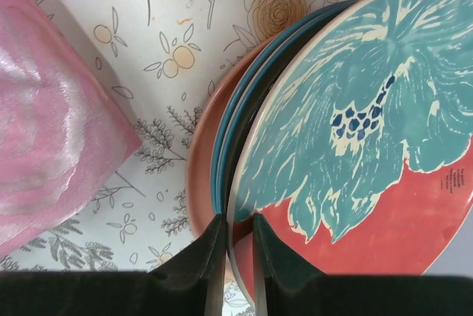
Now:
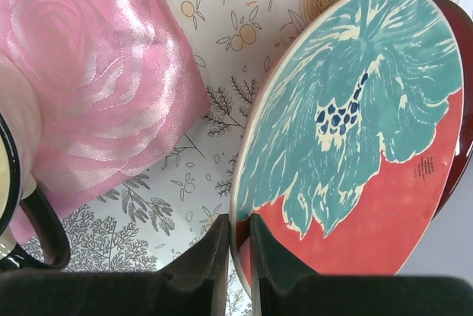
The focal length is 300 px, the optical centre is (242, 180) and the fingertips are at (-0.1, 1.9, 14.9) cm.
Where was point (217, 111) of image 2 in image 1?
[155, 146]
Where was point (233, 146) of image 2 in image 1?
[179, 182]
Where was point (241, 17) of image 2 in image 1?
[173, 38]
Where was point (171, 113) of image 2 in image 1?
[82, 161]
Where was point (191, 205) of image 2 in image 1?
[134, 246]
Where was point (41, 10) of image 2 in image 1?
out of view
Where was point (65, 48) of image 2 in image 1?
out of view
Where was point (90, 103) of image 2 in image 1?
out of view
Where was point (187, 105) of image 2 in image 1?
[103, 150]
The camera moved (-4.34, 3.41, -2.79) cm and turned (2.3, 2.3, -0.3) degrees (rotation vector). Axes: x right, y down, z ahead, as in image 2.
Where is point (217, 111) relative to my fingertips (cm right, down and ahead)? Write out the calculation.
Same point in image 1: (155, 146)
Lens distortion: small
With the camera's turn undone = (155, 146) rotated by (-2.3, -2.3, 0.3) degrees = (142, 157)
Disparity in x = 142 - 217 = -75 px
Pixels from centre = 142 - 242 = -100 px
Depth = (focal length * move right - pixels from centre * move ahead) / disparity = (300 * (-4.34) - (-100) * (-2.79)) / (-75) = (-1302 - 279) / (-75) = -1581 / (-75) = 21.1 cm
Right of the camera = (x - centre x) * depth / focal length = (217 - 242) * 21.1 / 300 = -1.8 cm
Down from the camera = (y - centre y) * depth / focal length = (111 - 180) * 21.1 / 300 = -4.9 cm
From the fingertips = (right, down, depth) - fingertips = (-1.8, -4.9, 21.1) - (-0.1, 1.9, 14.9) = (-1.7, -6.8, 6.2) cm
Between the fingers? no
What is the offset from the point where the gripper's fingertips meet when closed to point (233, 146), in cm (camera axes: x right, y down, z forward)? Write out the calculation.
Same point in image 1: (179, 182)
Lens distortion: small
With the camera's turn undone = (179, 182) rotated by (-2.3, -2.3, 0.3) degrees = (166, 194)
Disparity in x = 166 - 233 = -67 px
Pixels from centre = 166 - 242 = -76 px
Depth = (focal length * move right - pixels from centre * move ahead) / disparity = (300 * (-4.34) - (-76) * (-2.79)) / (-67) = (-1302 - 212.04) / (-67) = -1514.04 / (-67) = 22.6 cm
Right of the camera = (x - centre x) * depth / focal length = (233 - 242) * 22.6 / 300 = -0.7 cm
Down from the camera = (y - centre y) * depth / focal length = (146 - 180) * 22.6 / 300 = -2.6 cm
From the fingertips = (right, down, depth) - fingertips = (-0.7, -2.6, 22.6) - (-0.1, 1.9, 14.9) = (-0.6, -4.5, 7.7) cm
Between the fingers? no
